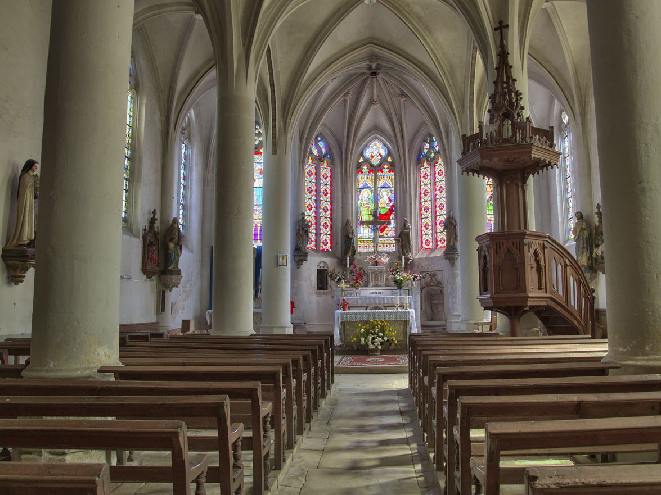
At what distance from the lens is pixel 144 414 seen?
2.97m

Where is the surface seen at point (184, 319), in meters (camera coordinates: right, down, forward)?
(-4.58, 2.29, 18.49)

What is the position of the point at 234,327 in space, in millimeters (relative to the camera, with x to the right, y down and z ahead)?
(-1793, 1497, 10933)

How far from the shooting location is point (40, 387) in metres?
3.82

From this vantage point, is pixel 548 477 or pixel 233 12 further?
pixel 233 12

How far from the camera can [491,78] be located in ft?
37.9

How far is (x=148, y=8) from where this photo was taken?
46.1 ft

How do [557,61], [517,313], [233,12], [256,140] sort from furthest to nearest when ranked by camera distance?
[256,140] > [557,61] > [233,12] > [517,313]

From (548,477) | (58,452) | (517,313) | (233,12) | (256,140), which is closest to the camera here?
(548,477)

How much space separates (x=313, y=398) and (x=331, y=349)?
7.37 ft

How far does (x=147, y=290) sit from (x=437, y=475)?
1407 cm

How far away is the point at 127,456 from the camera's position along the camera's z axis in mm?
4772

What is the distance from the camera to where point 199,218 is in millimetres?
21795

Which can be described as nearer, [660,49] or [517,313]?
[660,49]

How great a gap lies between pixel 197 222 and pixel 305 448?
56.2ft

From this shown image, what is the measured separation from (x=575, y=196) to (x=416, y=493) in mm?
15429

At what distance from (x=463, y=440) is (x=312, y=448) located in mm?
2758

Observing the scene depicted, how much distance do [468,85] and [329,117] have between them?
8.51 m

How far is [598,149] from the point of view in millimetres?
4508

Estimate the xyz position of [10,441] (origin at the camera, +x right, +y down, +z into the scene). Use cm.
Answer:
(-124, 75, 233)

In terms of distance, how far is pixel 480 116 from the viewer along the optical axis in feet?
54.6

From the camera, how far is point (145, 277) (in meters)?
16.6
